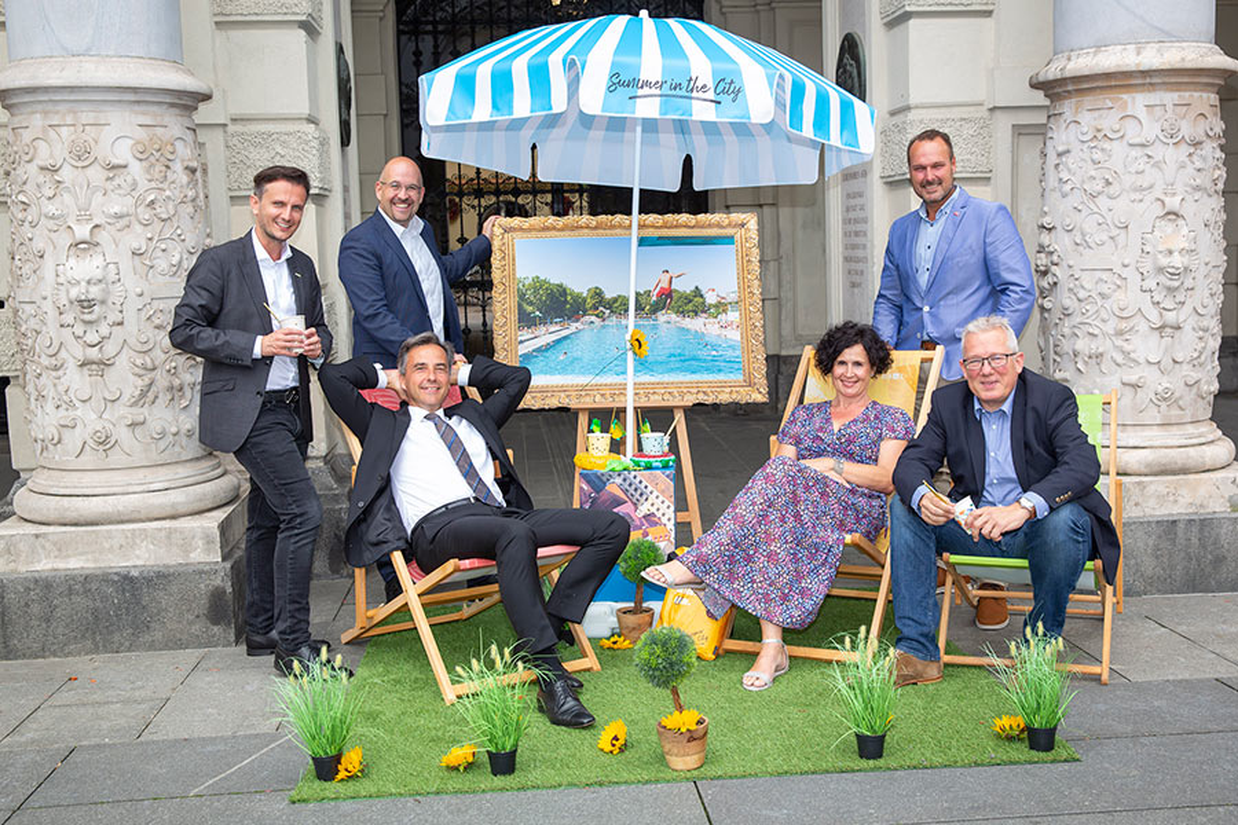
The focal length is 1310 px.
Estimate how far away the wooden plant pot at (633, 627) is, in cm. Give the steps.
Edges: (616, 616), (654, 616)
Physical span parallel to the image plane ≈ 14.4 cm
Span in pixels = 654 - 616 = 38 px
Depth = focal length · physical span / span in pixels = 1310 · 14.4 / 38 = 496.4 cm
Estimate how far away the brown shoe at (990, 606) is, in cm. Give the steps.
Edges: (992, 582), (992, 630)
Physical span parallel to the image plane ≈ 18.7 cm
Span in pixels = 630 - 582 = 48 px
Depth = focal length · physical span / span in pixels = 1310 · 18.7 / 48 = 510.4 cm
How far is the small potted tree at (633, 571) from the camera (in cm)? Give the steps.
Edges: (647, 538), (627, 641)
Physical span parallel to the image plane ≈ 39.9 cm
Span in pixels = √((647 - 627)² + (641 - 538)²) = 105 px
Depth = focal length · physical span / span in pixels = 1310 · 39.9 / 105 = 497.8 cm
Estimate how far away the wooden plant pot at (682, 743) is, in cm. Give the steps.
Edges: (700, 716), (700, 766)
Physical span parallel to the image plane ≈ 14.3 cm
Span in pixels = 766 - 716 = 50 px
Depth = focal length · physical span / span in pixels = 1310 · 14.3 / 50 = 374.7 cm
